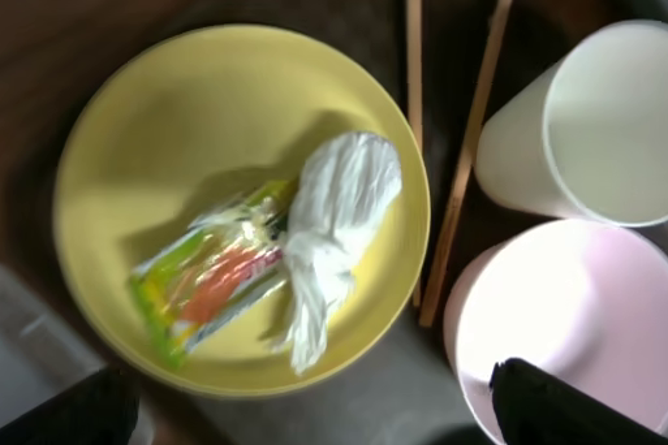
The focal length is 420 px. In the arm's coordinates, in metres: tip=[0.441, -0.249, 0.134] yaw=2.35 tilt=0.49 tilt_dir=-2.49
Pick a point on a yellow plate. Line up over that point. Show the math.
Yellow plate: pixel (184, 135)
Spot straight below the gripper: (291, 309)
Offset right in the image ≈ -0.058 m
Offset up in the image ≈ 0.089 m
Image right, in the arm's axes = (cos(yaw), sin(yaw)) = (cos(2.35), sin(2.35)) = (-0.703, 0.711)
Image up, in the arm's axes = (-sin(yaw), cos(yaw)) = (-0.711, -0.703)
Move = offset right × image right + offset up × image up = -0.058 × (-0.703, 0.711) + 0.089 × (-0.711, -0.703) = (-0.023, -0.104) m
Target = tip + move = (0.441, -0.249) + (-0.023, -0.104) = (0.418, -0.353) m
Distance to move = √((-0.023)² + (-0.104)²) = 0.107 m
Lined up to begin with (within 0.02 m)? 0.107 ≥ 0.02, so no
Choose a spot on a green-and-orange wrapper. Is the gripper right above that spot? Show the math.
Green-and-orange wrapper: pixel (210, 276)
Spot straight below the gripper: (291, 309)
Offset right in the image ≈ -0.040 m
Offset up in the image ≈ 0.016 m
Image right, in the arm's axes = (cos(yaw), sin(yaw)) = (cos(2.35), sin(2.35)) = (-0.703, 0.711)
Image up, in the arm's axes = (-sin(yaw), cos(yaw)) = (-0.711, -0.703)
Move = offset right × image right + offset up × image up = -0.040 × (-0.703, 0.711) + 0.016 × (-0.711, -0.703) = (0.017, -0.040) m
Target = tip + move = (0.441, -0.249) + (0.017, -0.040) = (0.458, -0.289) m
Distance to move = √(0.017² + (-0.040)²) = 0.043 m
Lined up (within 0.02 m)? 0.043 ≥ 0.02, so no
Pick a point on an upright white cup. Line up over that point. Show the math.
Upright white cup: pixel (620, 124)
Spot straight below the gripper: (291, 309)
Offset right in the image ≈ 0.144 m
Offset up in the image ≈ 0.088 m
Image right, in the arm's axes = (cos(yaw), sin(yaw)) = (cos(2.35), sin(2.35)) = (-0.703, 0.711)
Image up, in the arm's axes = (-sin(yaw), cos(yaw)) = (-0.711, -0.703)
Move = offset right × image right + offset up × image up = 0.144 × (-0.703, 0.711) + 0.088 × (-0.711, -0.703) = (-0.164, 0.041) m
Target = tip + move = (0.441, -0.249) + (-0.164, 0.041) = (0.277, -0.208) m
Distance to move = √((-0.164)² + 0.041²) = 0.169 m
Lined up to begin with (within 0.02 m)? 0.169 ≥ 0.02, so no
